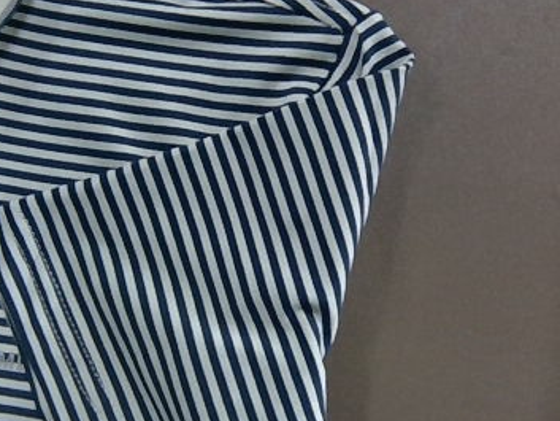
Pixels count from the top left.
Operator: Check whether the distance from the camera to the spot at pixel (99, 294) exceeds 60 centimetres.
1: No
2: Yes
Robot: 1
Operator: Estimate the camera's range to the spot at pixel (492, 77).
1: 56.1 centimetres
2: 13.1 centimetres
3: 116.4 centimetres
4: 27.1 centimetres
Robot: 4
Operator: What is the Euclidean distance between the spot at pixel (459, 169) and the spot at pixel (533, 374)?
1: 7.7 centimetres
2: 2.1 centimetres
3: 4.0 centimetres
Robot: 1
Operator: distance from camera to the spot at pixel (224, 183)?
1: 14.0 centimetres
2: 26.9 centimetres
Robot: 2
